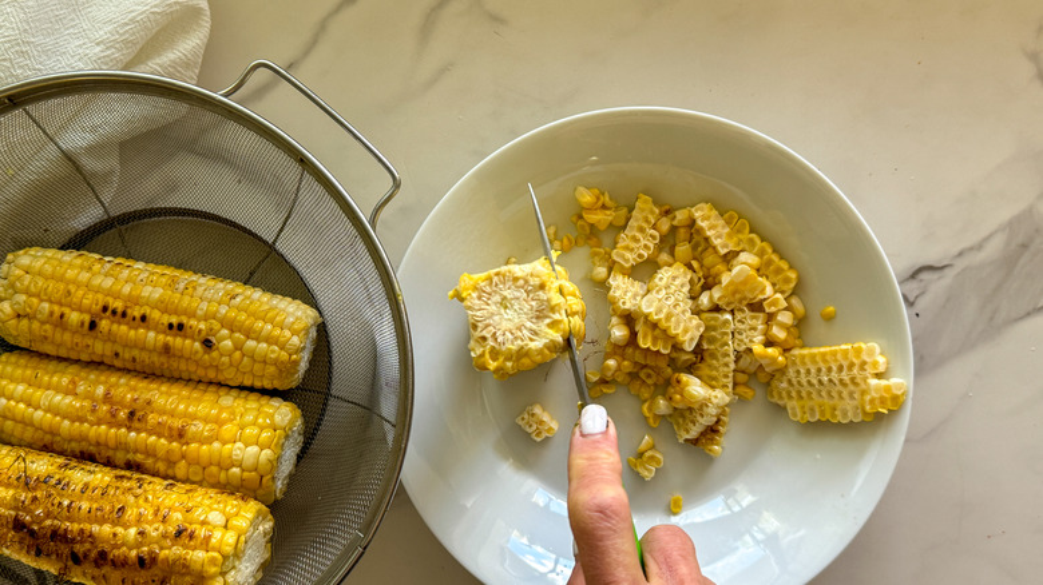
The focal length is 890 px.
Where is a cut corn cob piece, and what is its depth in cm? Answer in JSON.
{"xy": [836, 383], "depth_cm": 38.8}
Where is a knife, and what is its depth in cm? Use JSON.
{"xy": [571, 346], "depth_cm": 38.0}
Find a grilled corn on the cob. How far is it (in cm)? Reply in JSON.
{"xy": [519, 315], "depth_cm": 38.0}
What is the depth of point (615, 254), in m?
0.404
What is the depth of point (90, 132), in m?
0.411
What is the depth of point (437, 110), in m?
0.432
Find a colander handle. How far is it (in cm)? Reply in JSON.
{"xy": [330, 115], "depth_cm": 37.3}
